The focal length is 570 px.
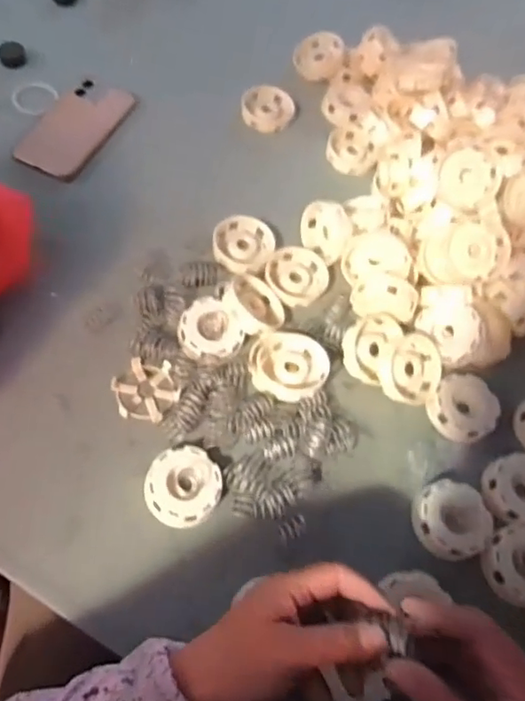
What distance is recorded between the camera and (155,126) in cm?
71.6

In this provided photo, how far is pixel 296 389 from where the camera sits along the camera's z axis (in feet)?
1.778

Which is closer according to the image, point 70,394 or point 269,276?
point 70,394

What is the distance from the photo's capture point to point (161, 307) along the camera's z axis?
576 millimetres

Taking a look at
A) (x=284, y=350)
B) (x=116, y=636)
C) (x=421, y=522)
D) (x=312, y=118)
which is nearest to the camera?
(x=116, y=636)

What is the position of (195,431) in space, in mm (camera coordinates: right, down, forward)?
(-64, 76, 528)

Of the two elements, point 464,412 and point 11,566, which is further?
point 464,412

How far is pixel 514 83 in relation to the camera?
84.9 centimetres

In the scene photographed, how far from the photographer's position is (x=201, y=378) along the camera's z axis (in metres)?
0.545

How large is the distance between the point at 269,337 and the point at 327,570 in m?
0.247

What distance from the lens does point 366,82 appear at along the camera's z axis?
2.674ft

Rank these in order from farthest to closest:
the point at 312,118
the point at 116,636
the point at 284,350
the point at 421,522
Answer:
the point at 312,118 → the point at 284,350 → the point at 421,522 → the point at 116,636

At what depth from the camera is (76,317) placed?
56.8 cm

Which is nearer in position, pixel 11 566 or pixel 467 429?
pixel 11 566

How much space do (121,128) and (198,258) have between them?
217 mm

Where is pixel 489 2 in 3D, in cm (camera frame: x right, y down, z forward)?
(53.7, -83.1, 143.5)

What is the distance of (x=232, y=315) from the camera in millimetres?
569

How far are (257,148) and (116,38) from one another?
10.70 inches

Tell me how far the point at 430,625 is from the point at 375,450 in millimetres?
209

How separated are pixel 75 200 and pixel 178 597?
441 mm

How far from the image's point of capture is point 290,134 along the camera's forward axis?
0.747 metres

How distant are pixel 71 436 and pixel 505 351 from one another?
44.7 cm

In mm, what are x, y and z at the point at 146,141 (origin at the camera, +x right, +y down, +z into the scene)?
(-144, -255, 696)
